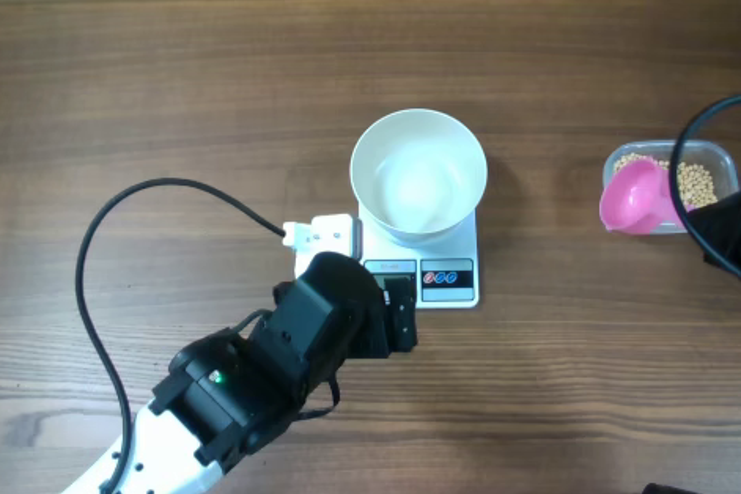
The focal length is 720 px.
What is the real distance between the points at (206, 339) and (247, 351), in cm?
3.1
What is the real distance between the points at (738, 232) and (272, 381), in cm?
35.9
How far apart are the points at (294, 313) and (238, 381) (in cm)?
6.0
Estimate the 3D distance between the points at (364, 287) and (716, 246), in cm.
26.6
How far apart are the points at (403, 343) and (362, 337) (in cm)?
3.9
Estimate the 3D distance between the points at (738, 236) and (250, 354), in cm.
37.0
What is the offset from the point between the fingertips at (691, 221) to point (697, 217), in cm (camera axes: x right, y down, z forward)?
-0.1, -0.2, -1.4
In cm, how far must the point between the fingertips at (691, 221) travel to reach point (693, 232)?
1.9
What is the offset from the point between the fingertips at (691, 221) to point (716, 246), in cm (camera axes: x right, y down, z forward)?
-2.3, 2.6, -9.7
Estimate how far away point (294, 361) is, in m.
0.51
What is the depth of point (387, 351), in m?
0.63
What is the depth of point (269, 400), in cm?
48.8
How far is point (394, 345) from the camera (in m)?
0.65
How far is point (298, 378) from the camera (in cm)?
51.4
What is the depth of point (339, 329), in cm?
52.0
